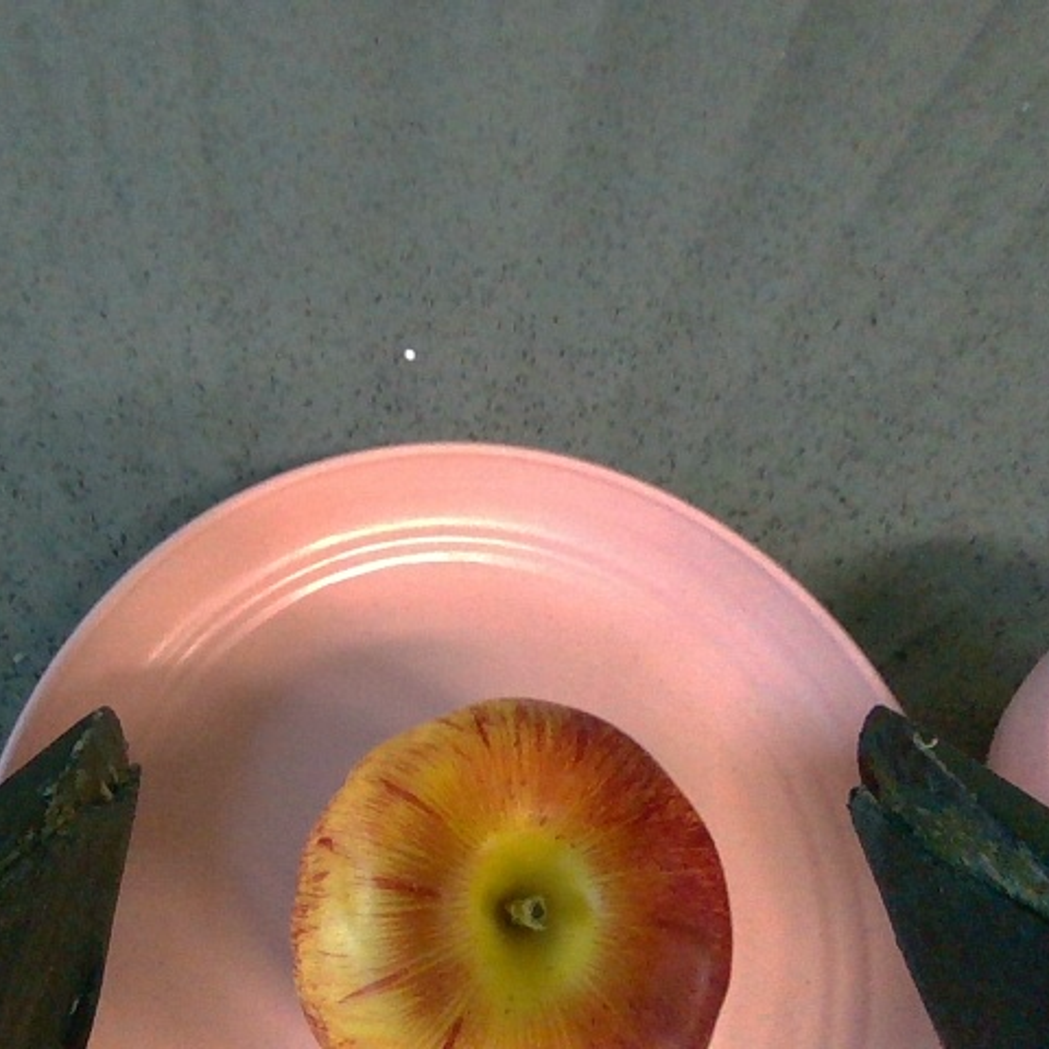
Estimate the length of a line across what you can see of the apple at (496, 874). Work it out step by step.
Real size ~ 6.6 cm
Endpoints: (300, 874), (722, 874)
Size in pixels = 722 - 300 = 422 px
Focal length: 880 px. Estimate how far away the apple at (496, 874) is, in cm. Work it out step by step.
Depth = focal length * real size / size in pixels = 880 * 6.6 / 422 = 13.8 cm
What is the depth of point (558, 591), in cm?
22.2
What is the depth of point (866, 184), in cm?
34.6
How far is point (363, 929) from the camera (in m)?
0.126
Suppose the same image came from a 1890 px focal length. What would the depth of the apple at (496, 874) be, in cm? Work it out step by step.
Depth = focal length * real size / size in pixels = 1890 * 6.6 / 422 = 29.6 cm
